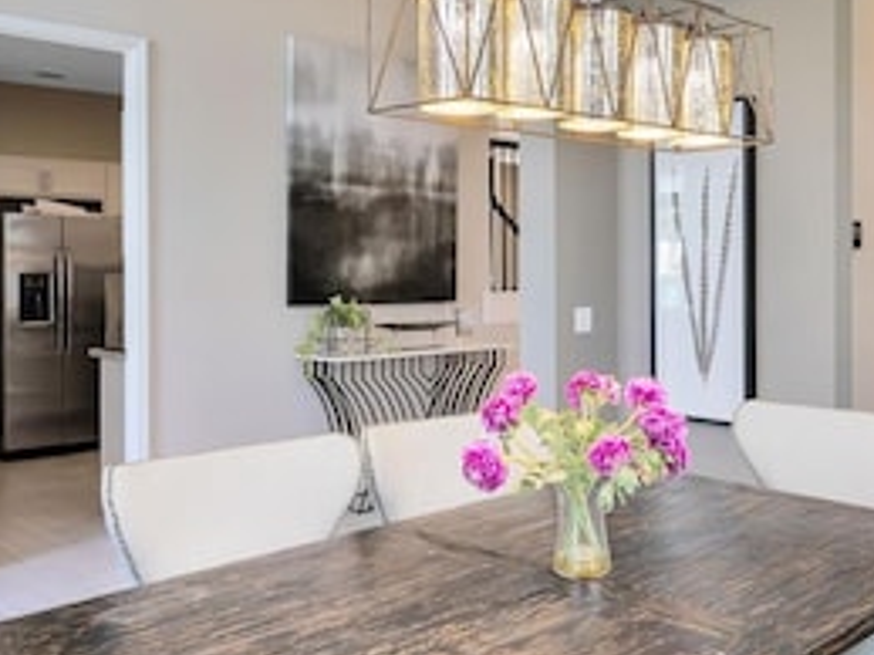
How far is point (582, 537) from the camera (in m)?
1.885
